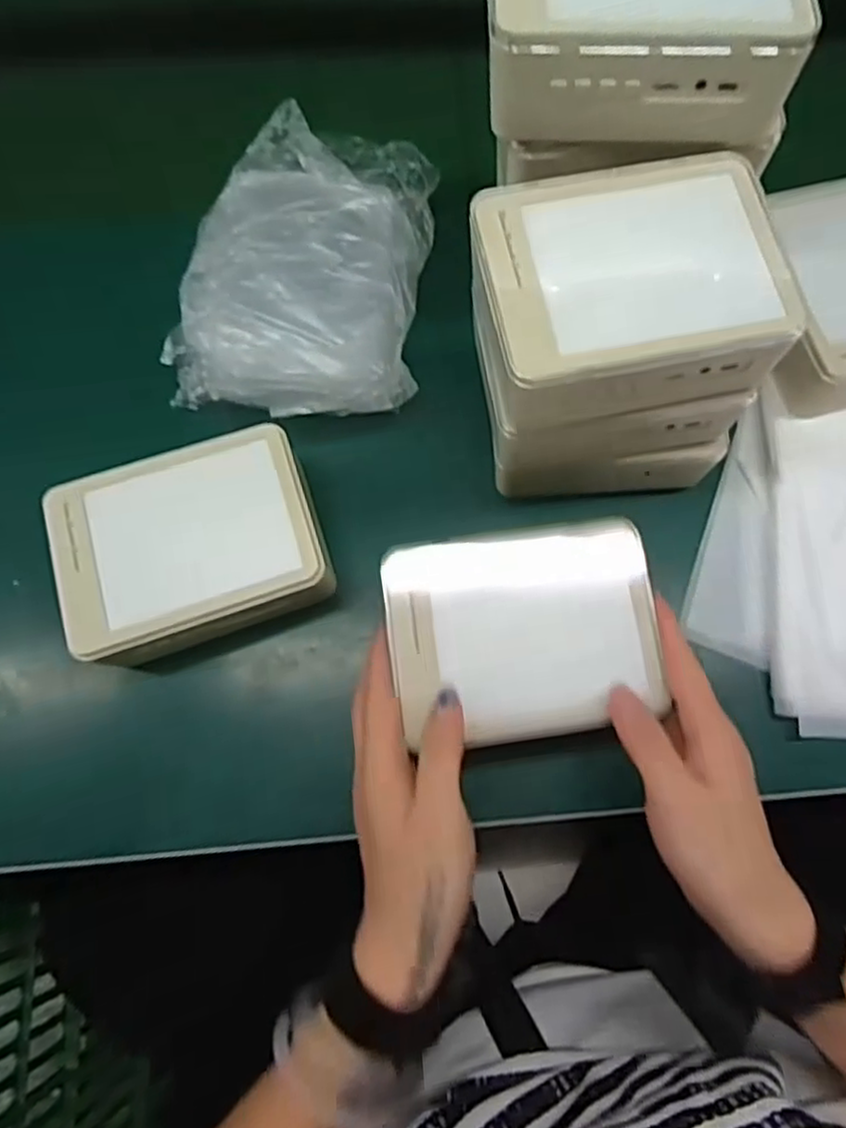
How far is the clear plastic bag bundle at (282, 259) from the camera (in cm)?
47.2
